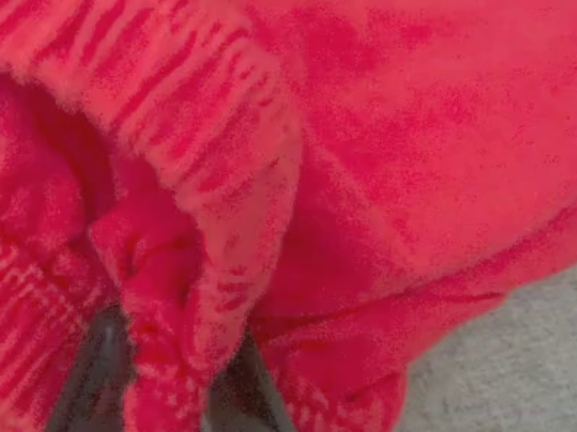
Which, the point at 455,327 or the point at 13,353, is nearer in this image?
the point at 13,353

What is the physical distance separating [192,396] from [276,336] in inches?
1.10

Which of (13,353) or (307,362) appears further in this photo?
(307,362)

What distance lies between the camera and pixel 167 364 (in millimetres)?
85

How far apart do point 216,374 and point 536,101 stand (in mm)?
84

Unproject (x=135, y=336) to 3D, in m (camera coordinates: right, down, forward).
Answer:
(-0.019, 0.015, 0.088)

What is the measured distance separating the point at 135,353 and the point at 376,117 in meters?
0.06

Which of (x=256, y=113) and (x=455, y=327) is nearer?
(x=256, y=113)

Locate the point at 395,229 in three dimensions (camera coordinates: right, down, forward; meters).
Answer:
(0.017, 0.002, 0.118)

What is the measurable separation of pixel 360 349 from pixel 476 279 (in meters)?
0.03

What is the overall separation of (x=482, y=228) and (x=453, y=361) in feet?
0.08

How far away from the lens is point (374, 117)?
12.7 cm

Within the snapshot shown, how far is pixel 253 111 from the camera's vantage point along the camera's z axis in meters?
0.07

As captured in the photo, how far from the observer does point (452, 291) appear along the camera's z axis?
0.12 meters

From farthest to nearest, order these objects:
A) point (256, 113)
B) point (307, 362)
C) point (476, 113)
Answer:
point (476, 113)
point (307, 362)
point (256, 113)

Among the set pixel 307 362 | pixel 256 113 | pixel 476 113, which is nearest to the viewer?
pixel 256 113

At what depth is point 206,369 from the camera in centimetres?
8.5

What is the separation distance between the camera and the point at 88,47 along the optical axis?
7.0 centimetres

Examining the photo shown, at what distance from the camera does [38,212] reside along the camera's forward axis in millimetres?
96

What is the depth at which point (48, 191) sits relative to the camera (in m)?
0.10

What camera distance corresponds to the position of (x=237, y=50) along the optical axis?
0.239ft

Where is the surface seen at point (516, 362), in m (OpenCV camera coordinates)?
(0.040, 0.026, 0.130)

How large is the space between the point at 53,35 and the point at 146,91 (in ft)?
0.04
